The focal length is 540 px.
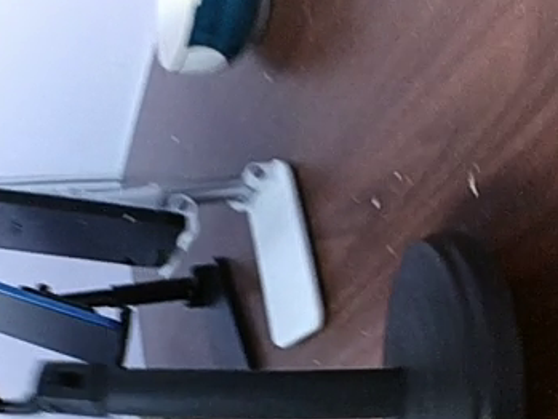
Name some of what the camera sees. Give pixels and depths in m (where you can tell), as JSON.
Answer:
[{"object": "thin black stand", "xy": [178, 291], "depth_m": 0.467}, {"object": "black round-base stand", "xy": [458, 391], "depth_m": 0.149}, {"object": "dark phone", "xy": [42, 223], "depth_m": 0.280}, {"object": "blue-edged phone", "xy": [42, 319]}, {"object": "white stand", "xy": [286, 255], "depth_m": 0.307}]

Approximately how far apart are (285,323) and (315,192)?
8.0 cm

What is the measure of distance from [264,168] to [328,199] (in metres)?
0.07

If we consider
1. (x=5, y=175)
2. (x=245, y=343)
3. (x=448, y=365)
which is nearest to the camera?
(x=448, y=365)

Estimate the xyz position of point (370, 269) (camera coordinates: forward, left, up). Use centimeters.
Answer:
(24.8, -4.2, -2.7)

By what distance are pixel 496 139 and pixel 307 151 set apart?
0.13m

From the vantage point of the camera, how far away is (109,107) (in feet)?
2.76

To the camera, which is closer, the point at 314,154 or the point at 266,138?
the point at 314,154

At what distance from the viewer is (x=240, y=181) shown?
343 millimetres

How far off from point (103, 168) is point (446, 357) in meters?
0.92

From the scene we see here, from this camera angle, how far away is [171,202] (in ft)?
1.03

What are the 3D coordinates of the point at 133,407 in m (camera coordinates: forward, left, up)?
(0.164, 0.047, -0.064)

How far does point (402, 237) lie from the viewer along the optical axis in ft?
0.75

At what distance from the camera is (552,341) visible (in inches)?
6.19

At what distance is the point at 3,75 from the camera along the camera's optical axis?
71.1cm

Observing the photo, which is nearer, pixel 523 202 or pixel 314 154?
pixel 523 202

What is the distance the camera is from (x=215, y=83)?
1.376 ft

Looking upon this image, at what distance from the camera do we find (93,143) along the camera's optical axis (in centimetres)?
90.6
